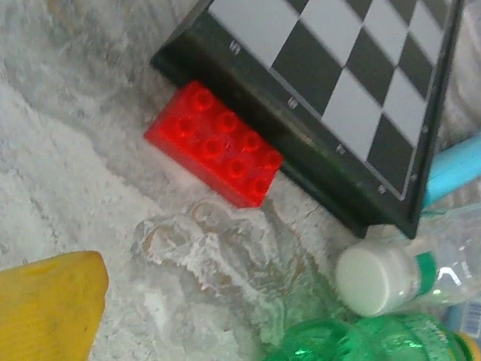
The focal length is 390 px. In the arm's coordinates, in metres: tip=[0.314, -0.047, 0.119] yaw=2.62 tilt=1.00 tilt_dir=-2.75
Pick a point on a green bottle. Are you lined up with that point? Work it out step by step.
Green bottle: pixel (404, 337)
Going straight down, the gripper lands at: (130, 257)
Offset right in the picture ≈ 0.127 m
Offset up in the picture ≈ -0.042 m
Picture right, in the arm's axes = (cos(yaw), sin(yaw)) = (cos(2.62), sin(2.62)) = (-0.867, 0.498)
Picture up, in the arm's axes = (-sin(yaw), cos(yaw)) = (-0.498, -0.867)
Move = offset right × picture right + offset up × picture up = 0.127 × (-0.867, 0.498) + (-0.042) × (-0.498, -0.867) = (-0.089, 0.100) m
New position = tip + move = (0.314, -0.047) + (-0.089, 0.100) = (0.225, 0.053) m
Length of the move = √((-0.089)² + 0.100²) = 0.134 m
Lined up (within 0.02 m)? 0.134 ≥ 0.02, so no
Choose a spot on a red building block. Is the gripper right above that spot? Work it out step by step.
Red building block: pixel (197, 131)
Going straight down, the gripper lands at: (130, 257)
Offset right in the picture ≈ 0.016 m
Offset up in the picture ≈ 0.055 m
Picture right, in the arm's axes = (cos(yaw), sin(yaw)) = (cos(2.62), sin(2.62)) = (-0.867, 0.498)
Picture up, in the arm's axes = (-sin(yaw), cos(yaw)) = (-0.498, -0.867)
Move = offset right × picture right + offset up × picture up = 0.016 × (-0.867, 0.498) + 0.055 × (-0.498, -0.867) = (-0.041, -0.040) m
New position = tip + move = (0.314, -0.047) + (-0.041, -0.040) = (0.273, -0.087) m
Length of the move = √((-0.041)² + (-0.040)²) = 0.057 m
Lined up (within 0.02 m)? 0.057 ≥ 0.02, so no
